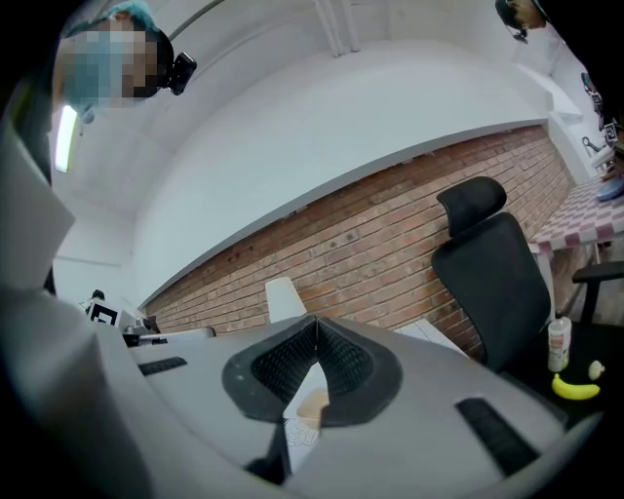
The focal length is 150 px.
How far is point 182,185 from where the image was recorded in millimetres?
942

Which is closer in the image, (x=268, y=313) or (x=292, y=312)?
(x=292, y=312)

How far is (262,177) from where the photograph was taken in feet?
2.311

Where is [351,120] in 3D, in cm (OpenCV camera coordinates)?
(18.1, -64.0, 60.5)

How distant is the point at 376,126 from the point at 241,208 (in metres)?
0.794

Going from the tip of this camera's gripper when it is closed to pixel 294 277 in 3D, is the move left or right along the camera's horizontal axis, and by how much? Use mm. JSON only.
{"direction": "left", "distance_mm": 97}

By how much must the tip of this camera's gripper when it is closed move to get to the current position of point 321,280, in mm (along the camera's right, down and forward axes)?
(33, 108, 573)

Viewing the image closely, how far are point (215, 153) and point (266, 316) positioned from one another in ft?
3.919

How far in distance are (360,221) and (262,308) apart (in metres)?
0.682

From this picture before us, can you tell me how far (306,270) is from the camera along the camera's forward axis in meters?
0.708

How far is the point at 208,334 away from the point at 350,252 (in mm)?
596

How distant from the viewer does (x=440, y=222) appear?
551 millimetres

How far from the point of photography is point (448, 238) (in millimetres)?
529

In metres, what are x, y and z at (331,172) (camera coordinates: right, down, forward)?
(0.069, -0.312, 0.591)

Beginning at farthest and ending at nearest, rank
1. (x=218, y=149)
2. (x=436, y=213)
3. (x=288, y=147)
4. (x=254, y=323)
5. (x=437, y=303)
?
1. (x=218, y=149)
2. (x=254, y=323)
3. (x=288, y=147)
4. (x=436, y=213)
5. (x=437, y=303)

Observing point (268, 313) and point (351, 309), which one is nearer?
point (351, 309)

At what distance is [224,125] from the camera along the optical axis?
90.5 centimetres

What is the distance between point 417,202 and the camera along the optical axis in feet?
1.953

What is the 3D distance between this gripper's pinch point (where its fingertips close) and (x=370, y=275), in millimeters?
572

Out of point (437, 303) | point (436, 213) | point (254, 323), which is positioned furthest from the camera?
point (254, 323)

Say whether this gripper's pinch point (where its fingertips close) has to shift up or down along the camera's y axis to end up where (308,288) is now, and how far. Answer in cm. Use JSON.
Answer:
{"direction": "down", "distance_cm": 15.4}

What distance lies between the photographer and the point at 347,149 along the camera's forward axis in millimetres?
585

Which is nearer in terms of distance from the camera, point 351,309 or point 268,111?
point 351,309

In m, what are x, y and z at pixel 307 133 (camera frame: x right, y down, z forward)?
(-0.044, -0.600, 0.670)

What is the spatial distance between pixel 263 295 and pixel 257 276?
4.49 inches

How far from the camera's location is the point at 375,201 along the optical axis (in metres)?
0.656

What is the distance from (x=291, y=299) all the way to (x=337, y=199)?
0.518 meters
